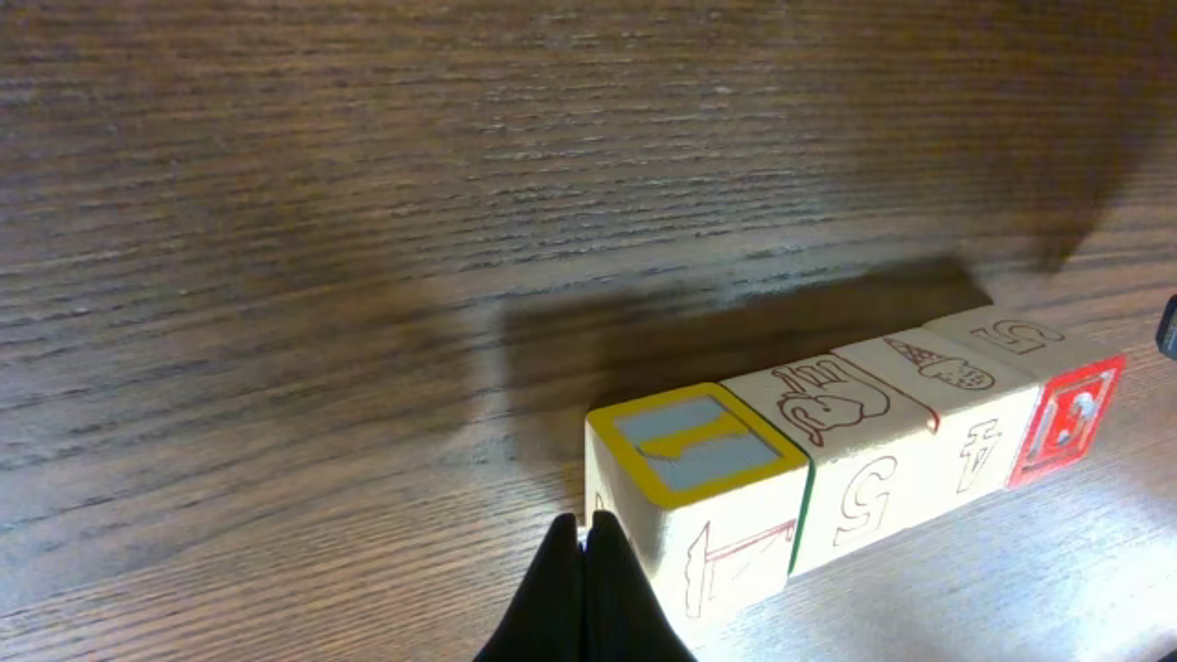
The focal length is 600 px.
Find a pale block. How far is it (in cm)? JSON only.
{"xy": [696, 475], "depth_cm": 9.5}
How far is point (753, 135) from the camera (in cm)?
10.5
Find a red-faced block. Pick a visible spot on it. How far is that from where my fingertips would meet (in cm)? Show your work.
Where the fingertips would meet: pixel (584, 543), depth ≈ 9.5 cm
Red-faced block: pixel (1076, 368), depth ≈ 12.4 cm
Ahead = object depth − fingertip depth = 12.4 − 9.5 = 2.9 cm
Right of the fingertips ≈ 10.3 cm
Down from the fingertips ≈ -2.6 cm
Distance = √(ahead² + right² + down²) = √(2.9² + 10.3² + (-2.6)²) = 11.0 cm
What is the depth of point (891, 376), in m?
0.123
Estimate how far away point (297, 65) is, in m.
0.074
